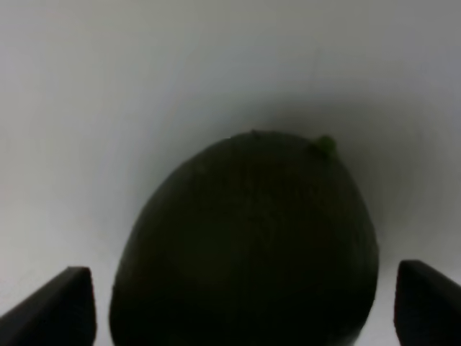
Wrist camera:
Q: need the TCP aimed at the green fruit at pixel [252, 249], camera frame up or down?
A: up
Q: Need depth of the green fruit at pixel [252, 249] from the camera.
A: 0.091 metres
